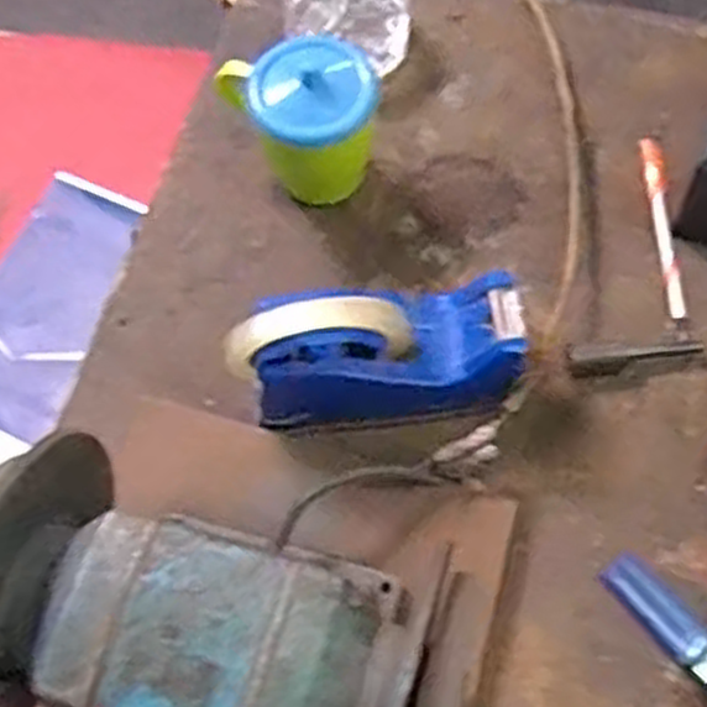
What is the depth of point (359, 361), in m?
0.53
